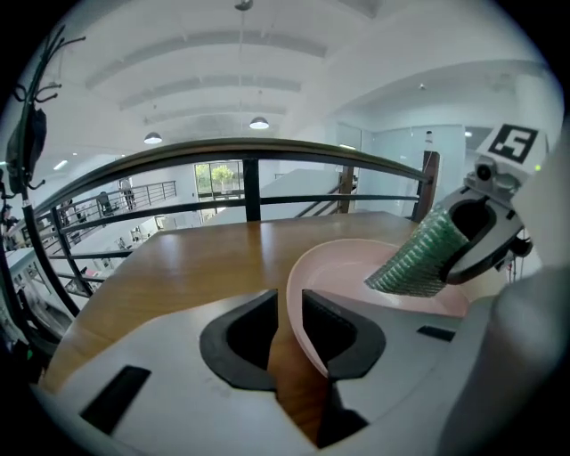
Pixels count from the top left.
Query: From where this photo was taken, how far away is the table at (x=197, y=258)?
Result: It's 249 millimeters away.
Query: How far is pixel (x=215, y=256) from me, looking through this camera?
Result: It's about 260 millimeters away.
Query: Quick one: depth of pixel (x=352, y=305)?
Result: 70 millimeters from the camera.
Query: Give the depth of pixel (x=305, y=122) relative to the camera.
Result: The camera is 3269 millimeters from pixel (x=305, y=122).
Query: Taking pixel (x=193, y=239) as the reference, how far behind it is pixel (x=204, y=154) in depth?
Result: Estimated 64 millimeters.
